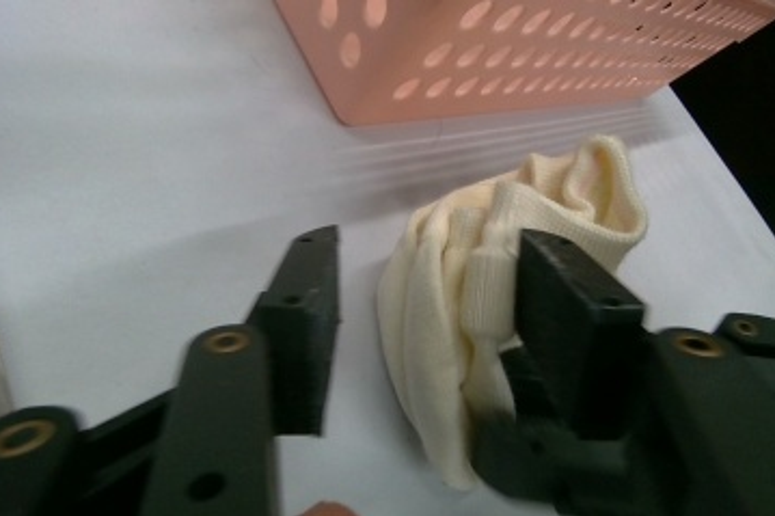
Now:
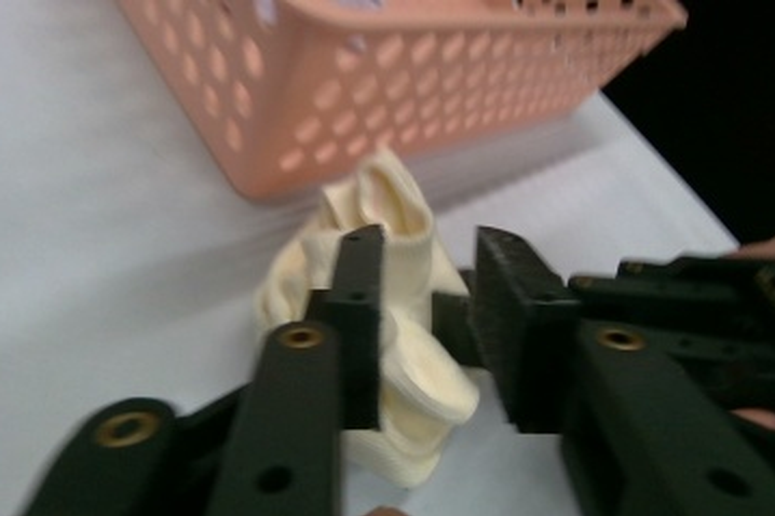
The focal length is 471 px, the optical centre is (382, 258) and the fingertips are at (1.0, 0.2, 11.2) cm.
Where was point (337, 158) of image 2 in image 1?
[444, 99]
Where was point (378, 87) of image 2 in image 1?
[518, 22]
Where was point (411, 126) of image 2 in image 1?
[519, 77]
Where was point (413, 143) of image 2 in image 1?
[510, 96]
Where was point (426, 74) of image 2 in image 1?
[562, 17]
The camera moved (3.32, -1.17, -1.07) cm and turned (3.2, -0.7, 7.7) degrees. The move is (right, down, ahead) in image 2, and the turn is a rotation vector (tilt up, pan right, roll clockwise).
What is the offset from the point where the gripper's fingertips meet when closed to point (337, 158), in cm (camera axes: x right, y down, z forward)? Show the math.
Match in image 1: (444, 99)
Lens distortion: small
Corrected for the turn = (444, 99) rotated by (-3.2, 0.7, -7.7) degrees = (429, 120)
Disparity in x = 429 - 337 = 92 px
Pixels from centre = 429 - 382 = 47 px
Depth = (focal length * move right - pixels from centre * move ahead) / disparity = (471 * 3.32 - 47 * (-1.07)) / 92 = (1563.72 - (-50.29)) / 92 = 1614.01 / 92 = 17.5 cm
Right of the camera = (x - centre x) * depth / focal length = (337 - 382) * 17.5 / 471 = -1.7 cm
Down from the camera = (y - centre y) * depth / focal length = (158 - 258) * 17.5 / 471 = -3.7 cm
Offset = (right, down, depth) - fingertips = (-1.7, -3.7, 17.5) - (1.0, 0.2, 11.2) = (-2.7, -3.9, 6.3) cm
Would closing now pinch that exact spot? no
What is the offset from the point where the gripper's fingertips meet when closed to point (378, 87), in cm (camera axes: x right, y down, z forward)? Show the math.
Match in image 1: (518, 22)
Lens distortion: small
Corrected for the turn = (518, 22) rotated by (-3.2, 0.7, -7.7) degrees = (490, 37)
Disparity in x = 490 - 378 = 112 px
Pixels from centre = 490 - 382 = 108 px
Depth = (focal length * move right - pixels from centre * move ahead) / disparity = (471 * 3.32 - 108 * (-1.07)) / 112 = (1563.72 - (-115.56)) / 112 = 1679.28 / 112 = 15.0 cm
Right of the camera = (x - centre x) * depth / focal length = (378 - 382) * 15.0 / 471 = -0.1 cm
Down from the camera = (y - centre y) * depth / focal length = (87 - 258) * 15.0 / 471 = -5.4 cm
Offset = (right, down, depth) - fingertips = (-0.1, -5.4, 15.0) - (1.0, 0.2, 11.2) = (-1.1, -5.6, 3.8) cm
Would closing now pinch that exact spot? no
